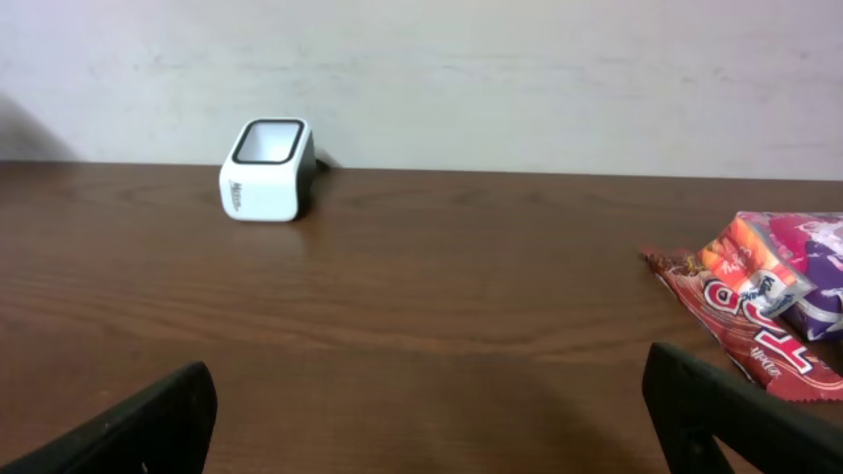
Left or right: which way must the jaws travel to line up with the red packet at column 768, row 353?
I'd say right.
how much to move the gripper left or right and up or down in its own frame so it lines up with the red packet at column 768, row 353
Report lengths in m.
The gripper should go 0.238 meters right and 0.121 meters down.
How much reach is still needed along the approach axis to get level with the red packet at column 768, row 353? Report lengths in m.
Still 0.158 meters.
